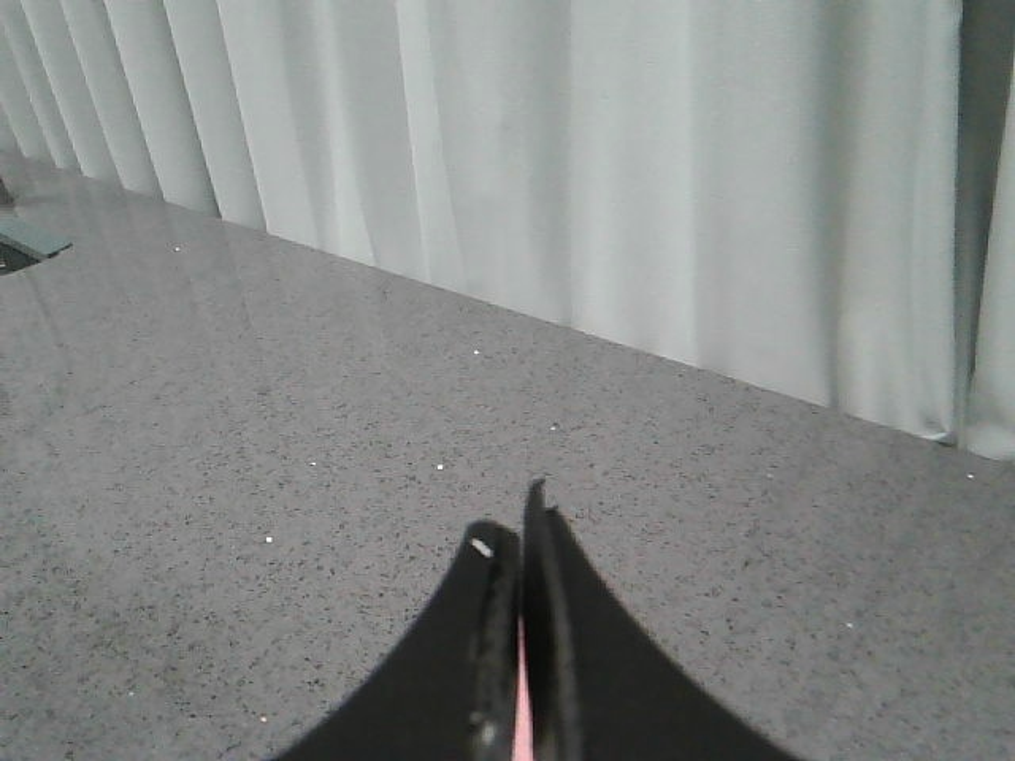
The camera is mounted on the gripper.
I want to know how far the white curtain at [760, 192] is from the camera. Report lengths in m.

0.575

